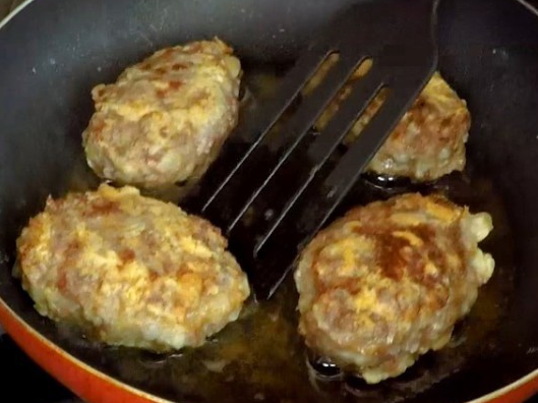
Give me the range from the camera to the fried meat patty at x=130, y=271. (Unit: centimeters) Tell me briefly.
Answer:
About 63.6 cm from the camera.
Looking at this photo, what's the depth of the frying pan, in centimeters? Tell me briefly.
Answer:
65.1 cm.
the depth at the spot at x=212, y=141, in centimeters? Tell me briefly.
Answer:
It's about 70.7 cm away.
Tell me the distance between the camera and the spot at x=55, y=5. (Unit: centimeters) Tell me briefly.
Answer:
Around 72.4 cm.
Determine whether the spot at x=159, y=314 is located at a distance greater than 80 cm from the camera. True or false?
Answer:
false
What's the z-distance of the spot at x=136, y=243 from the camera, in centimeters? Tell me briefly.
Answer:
64.5 cm.
